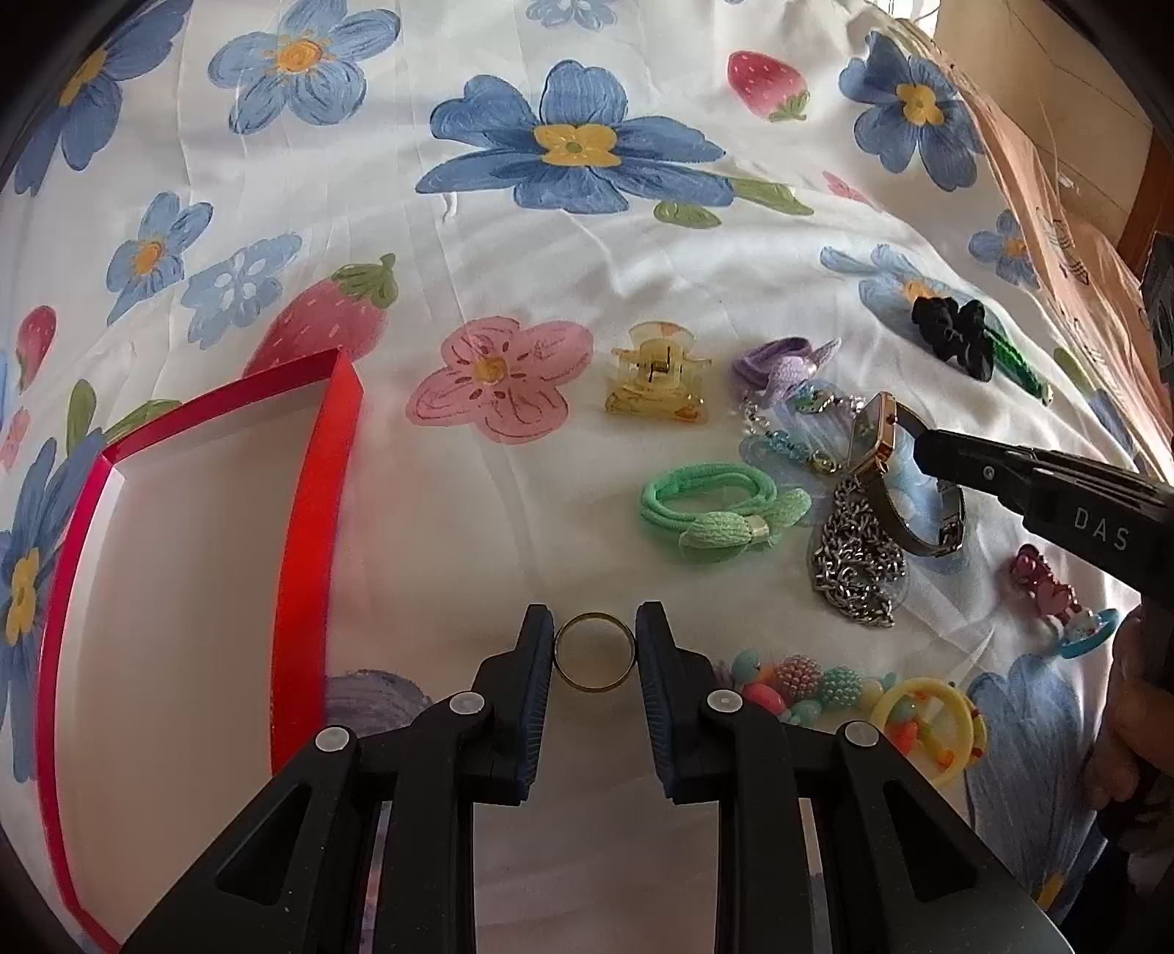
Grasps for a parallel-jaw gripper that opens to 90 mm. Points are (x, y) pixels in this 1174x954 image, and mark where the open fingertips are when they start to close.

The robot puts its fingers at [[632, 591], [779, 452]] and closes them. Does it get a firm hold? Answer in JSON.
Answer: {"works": true}

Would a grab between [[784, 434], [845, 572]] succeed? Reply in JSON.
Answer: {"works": false, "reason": "misses"}

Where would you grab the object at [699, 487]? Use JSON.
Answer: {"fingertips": [[643, 588], [778, 459]]}

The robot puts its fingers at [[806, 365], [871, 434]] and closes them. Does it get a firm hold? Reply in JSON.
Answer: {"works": false, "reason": "finger_hits_object"}

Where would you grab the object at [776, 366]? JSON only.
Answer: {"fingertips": [[762, 341], [830, 404]]}

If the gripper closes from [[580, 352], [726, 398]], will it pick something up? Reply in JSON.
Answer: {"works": true}

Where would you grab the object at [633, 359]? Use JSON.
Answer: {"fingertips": [[599, 352], [719, 374]]}

